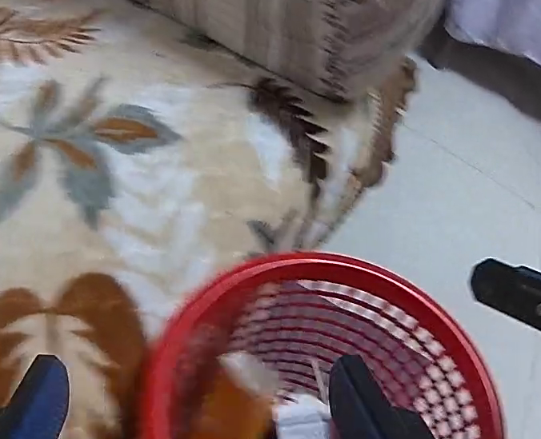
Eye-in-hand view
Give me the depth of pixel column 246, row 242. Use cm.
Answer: Roughly 32.8 cm.
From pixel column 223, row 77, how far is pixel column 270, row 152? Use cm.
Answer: Roughly 10.1 cm.
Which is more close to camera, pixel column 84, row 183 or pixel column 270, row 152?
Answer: Pixel column 84, row 183.
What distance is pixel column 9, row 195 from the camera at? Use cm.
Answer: Roughly 27.8 cm.
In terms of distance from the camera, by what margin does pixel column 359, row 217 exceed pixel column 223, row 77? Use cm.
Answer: Roughly 60.3 cm.
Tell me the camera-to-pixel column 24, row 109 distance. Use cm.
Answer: Roughly 34.2 cm.
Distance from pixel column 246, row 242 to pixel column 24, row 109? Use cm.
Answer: Roughly 20.2 cm.
